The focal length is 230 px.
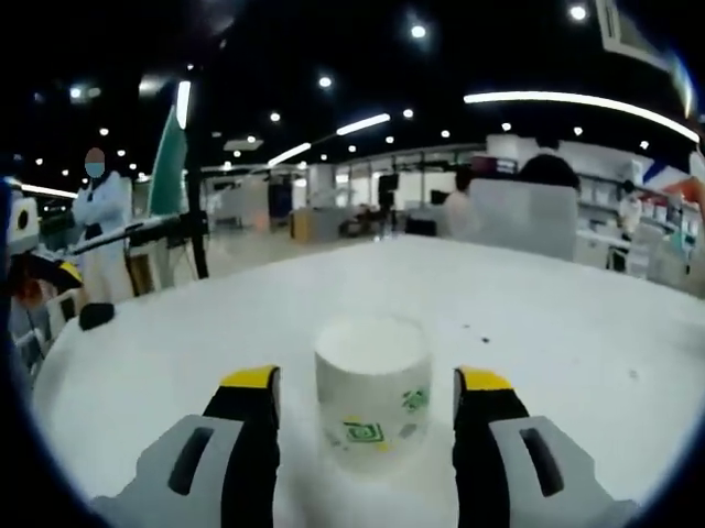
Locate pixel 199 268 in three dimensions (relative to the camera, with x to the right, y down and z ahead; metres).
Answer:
(-0.456, 0.003, 0.533)

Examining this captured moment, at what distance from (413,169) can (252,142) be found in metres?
3.943

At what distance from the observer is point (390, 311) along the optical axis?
0.300 metres

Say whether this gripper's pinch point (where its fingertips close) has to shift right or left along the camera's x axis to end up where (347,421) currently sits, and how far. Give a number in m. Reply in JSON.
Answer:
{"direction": "left", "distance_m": 0.018}

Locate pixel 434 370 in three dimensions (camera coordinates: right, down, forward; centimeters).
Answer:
(6.2, 9.0, 18.5)

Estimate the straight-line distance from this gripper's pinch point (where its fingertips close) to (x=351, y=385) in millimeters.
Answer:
54

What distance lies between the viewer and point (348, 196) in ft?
17.990

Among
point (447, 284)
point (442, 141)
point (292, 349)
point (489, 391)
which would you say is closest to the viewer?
point (489, 391)

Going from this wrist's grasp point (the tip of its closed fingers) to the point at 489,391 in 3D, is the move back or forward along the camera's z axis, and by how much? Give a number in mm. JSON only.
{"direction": "back", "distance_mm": 53}

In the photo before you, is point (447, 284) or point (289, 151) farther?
point (289, 151)

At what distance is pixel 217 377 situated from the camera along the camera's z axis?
6.44 inches

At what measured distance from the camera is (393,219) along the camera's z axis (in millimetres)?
5249

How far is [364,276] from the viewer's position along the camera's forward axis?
1.465ft

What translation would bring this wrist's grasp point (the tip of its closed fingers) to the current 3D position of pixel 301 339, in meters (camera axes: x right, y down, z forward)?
(-0.079, 0.022, 0.111)

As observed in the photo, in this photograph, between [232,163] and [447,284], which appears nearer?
[447,284]

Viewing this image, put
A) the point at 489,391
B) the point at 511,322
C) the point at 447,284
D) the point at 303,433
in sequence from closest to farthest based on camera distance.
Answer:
the point at 489,391, the point at 303,433, the point at 511,322, the point at 447,284

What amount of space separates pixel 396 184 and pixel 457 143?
2083 millimetres

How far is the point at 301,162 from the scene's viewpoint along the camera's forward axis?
543.9 cm

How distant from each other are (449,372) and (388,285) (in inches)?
9.15

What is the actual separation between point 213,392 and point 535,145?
542.6 cm

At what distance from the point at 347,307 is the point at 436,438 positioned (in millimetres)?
221

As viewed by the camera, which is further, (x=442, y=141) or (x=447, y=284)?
(x=442, y=141)

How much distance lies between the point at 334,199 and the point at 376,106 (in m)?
2.523

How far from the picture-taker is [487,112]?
327.2 centimetres

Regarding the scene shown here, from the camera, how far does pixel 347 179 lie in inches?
212.33

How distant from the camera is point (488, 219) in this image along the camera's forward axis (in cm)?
75.8

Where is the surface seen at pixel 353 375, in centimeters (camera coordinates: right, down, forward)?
(-0.4, 3.8, 7.6)
